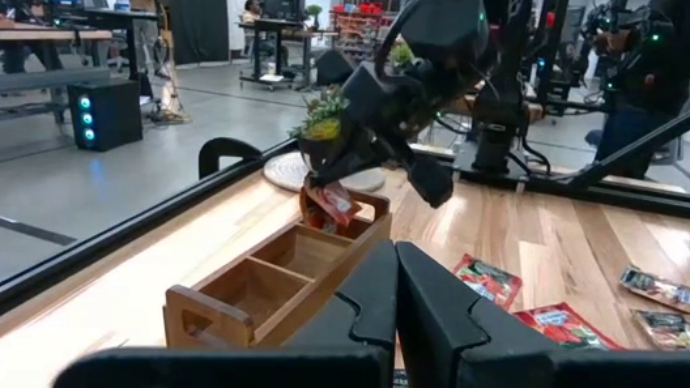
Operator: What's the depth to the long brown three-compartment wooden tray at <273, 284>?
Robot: It's roughly 36.2 centimeters from the lens.
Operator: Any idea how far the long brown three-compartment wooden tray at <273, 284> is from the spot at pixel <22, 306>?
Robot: approx 20.6 centimeters
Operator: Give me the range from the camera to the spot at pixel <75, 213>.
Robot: The spot at pixel <75, 213> sits about 232.8 centimeters away.
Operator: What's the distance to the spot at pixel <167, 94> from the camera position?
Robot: Looks like 412.9 centimeters.
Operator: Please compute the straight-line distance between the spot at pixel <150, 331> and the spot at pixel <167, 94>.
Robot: I'd say 423.1 centimeters.
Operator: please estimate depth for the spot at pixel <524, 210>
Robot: Approximately 62.0 centimeters.
